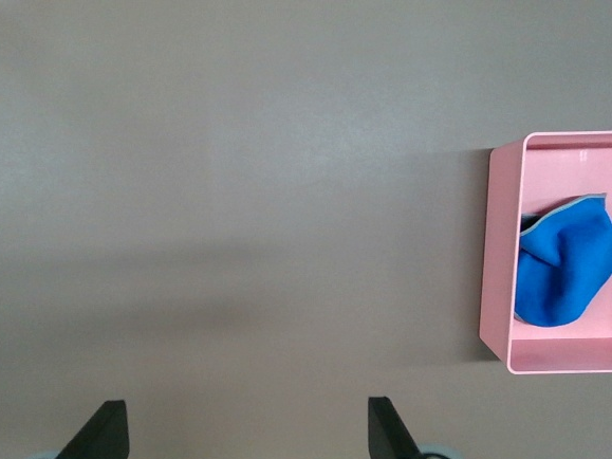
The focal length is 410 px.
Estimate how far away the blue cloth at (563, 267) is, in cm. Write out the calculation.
Actual span: about 17.9 cm
Opposite edges: (563, 205), (563, 324)
Span in pixels = 324 - 205 = 119 px
Depth = focal length * actual span / span in pixels = 410 * 17.9 / 119 = 61.7 cm
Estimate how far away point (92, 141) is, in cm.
61.3
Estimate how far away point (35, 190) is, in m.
0.626
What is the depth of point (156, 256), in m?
0.639
